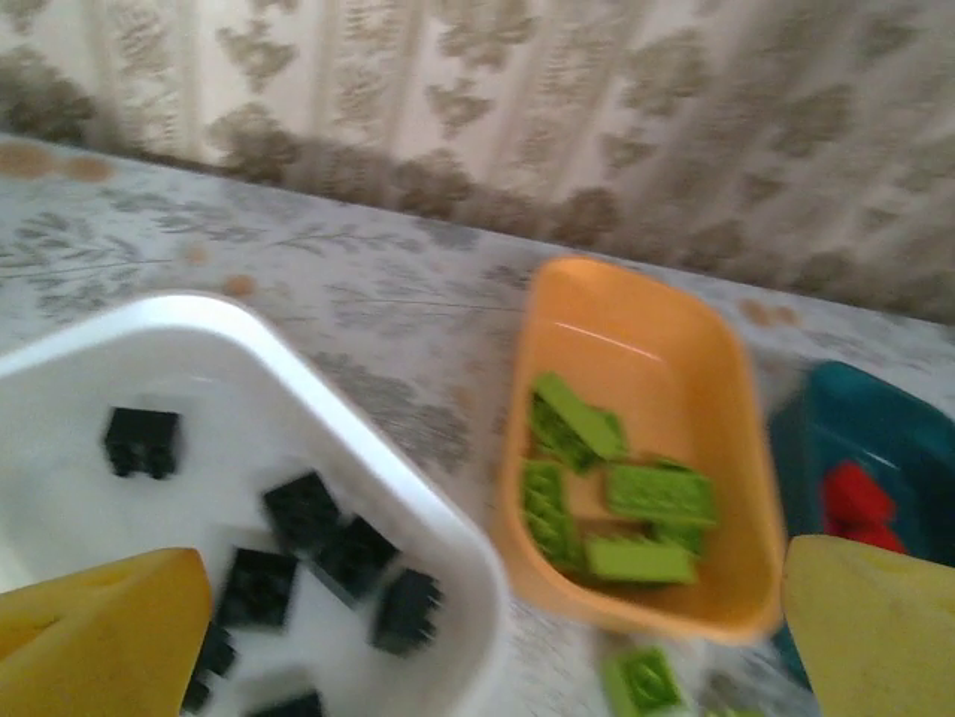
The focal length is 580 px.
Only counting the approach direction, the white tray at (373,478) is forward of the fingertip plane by 6.7 in.
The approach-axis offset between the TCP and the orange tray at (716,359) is 12.4 in.
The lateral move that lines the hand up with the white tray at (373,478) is 2.3 in to the left.
